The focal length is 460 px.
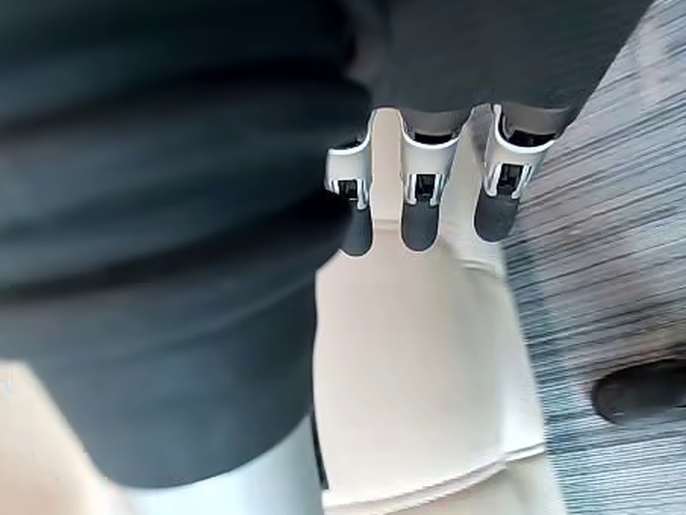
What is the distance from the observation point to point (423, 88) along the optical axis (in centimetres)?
7.9

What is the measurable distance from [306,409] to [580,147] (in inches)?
24.24

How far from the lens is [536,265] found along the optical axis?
0.583 meters

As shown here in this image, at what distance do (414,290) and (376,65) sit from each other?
0.259 m

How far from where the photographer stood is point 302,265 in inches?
2.37

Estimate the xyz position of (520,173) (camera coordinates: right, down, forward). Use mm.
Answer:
(56, -27, 142)

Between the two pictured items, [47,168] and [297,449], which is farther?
[297,449]

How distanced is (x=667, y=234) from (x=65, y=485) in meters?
0.666

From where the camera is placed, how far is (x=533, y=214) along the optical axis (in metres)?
0.594

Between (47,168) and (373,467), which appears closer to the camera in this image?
(47,168)

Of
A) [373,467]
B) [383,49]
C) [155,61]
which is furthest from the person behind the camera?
[373,467]

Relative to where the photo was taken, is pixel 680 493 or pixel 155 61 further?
pixel 680 493

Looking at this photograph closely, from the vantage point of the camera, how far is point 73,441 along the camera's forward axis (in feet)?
1.364

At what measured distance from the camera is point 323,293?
30.3 centimetres

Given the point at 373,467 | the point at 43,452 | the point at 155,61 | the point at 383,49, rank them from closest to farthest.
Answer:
the point at 155,61
the point at 383,49
the point at 373,467
the point at 43,452

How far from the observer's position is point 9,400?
50.3 cm

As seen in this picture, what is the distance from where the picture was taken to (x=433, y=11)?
0.061m

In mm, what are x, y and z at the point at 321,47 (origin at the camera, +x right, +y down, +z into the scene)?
(-2, -24, 53)

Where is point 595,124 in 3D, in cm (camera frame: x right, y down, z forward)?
(32.4, -17.0, 56.6)

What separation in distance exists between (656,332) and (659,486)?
176 millimetres

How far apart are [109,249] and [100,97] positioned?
16mm

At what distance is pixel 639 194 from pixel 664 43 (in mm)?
191

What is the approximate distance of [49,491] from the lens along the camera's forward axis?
43.1 centimetres
